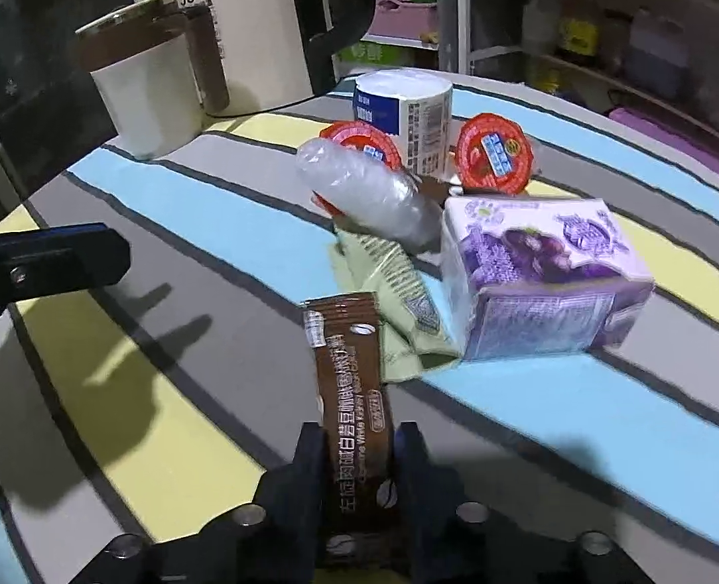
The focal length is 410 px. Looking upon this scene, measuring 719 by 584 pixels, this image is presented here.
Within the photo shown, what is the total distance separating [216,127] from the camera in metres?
0.321

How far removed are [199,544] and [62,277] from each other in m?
0.088

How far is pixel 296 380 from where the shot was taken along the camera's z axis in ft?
0.465

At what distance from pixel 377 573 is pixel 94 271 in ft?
0.409

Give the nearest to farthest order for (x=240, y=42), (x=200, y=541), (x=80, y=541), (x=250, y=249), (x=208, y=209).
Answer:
1. (x=200, y=541)
2. (x=80, y=541)
3. (x=250, y=249)
4. (x=208, y=209)
5. (x=240, y=42)

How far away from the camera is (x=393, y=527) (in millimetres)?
95

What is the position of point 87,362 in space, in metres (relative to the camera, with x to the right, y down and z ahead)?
(-0.125, 0.029, 0.156)

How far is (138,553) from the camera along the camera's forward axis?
5.7cm

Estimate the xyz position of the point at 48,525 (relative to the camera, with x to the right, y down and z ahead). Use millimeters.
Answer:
(-119, 85, 102)

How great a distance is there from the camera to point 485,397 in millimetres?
130

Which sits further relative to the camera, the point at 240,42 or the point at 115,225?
the point at 240,42

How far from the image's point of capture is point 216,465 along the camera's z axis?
121 mm

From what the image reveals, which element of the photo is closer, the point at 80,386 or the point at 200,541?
the point at 200,541

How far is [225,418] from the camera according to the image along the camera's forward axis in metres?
0.133

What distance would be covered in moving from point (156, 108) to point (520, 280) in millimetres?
297

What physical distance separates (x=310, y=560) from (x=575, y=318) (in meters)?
0.107

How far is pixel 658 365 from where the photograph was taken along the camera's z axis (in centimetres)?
12.9

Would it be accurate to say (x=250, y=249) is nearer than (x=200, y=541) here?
No

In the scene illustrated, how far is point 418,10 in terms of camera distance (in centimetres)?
77.8

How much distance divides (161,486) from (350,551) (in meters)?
0.070

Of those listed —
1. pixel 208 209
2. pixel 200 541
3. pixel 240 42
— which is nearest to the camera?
pixel 200 541

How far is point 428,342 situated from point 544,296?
0.042 metres

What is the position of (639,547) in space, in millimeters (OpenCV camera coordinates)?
(88, 76, 85)
